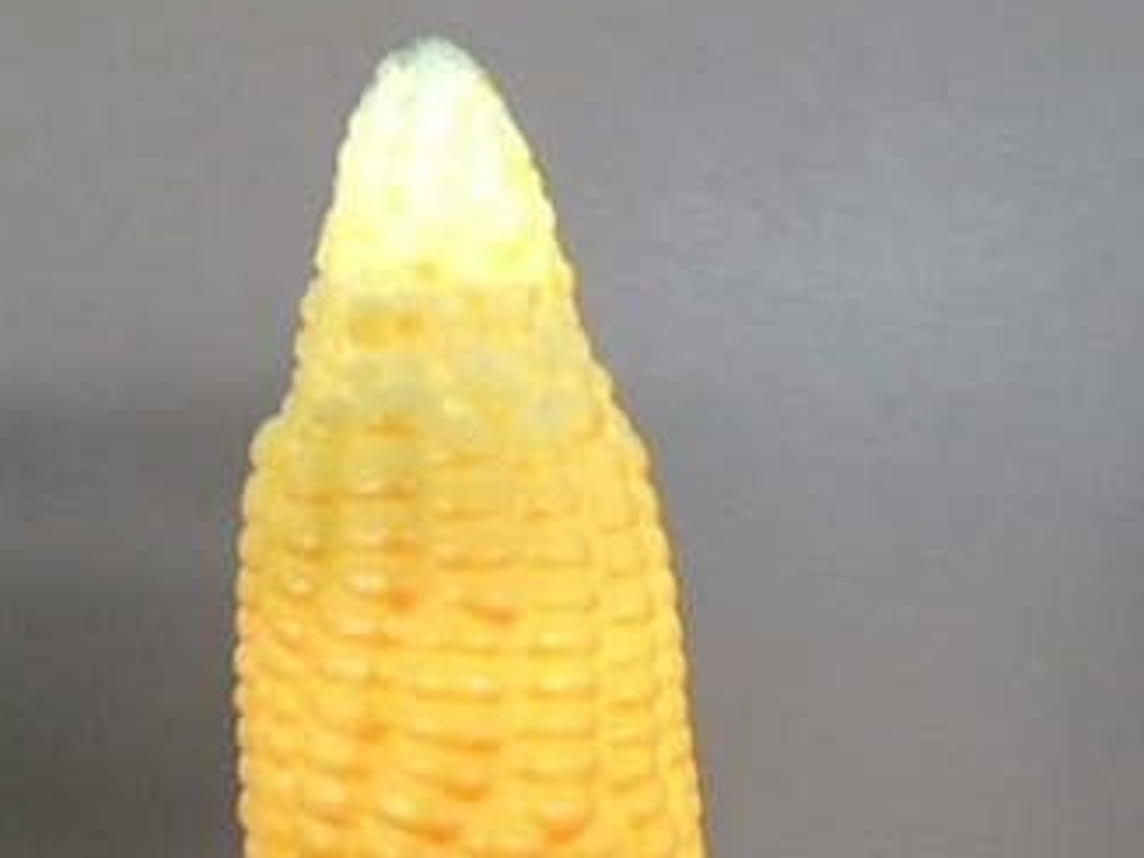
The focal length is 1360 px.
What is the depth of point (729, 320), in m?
0.41
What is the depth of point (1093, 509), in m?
0.42
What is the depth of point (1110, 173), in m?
0.40
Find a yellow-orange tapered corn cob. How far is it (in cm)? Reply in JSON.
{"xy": [470, 800], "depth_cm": 11.7}
